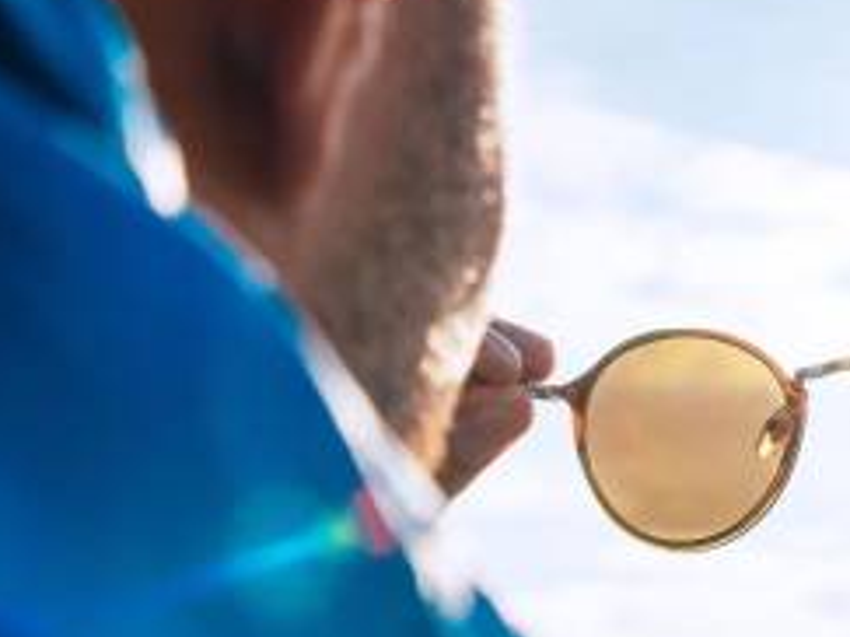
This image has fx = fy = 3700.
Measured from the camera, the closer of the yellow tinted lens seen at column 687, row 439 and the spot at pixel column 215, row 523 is the spot at pixel column 215, row 523.
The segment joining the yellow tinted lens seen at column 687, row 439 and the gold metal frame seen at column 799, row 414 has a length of 3.0cm.
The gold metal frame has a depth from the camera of 88.1cm.
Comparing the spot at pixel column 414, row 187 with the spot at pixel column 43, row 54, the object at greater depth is the spot at pixel column 414, row 187.
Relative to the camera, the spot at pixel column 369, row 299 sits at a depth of 43.6cm.
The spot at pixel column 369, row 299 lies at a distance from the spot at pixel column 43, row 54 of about 6.6cm.
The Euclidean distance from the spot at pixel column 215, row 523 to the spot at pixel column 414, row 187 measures 8.3cm.
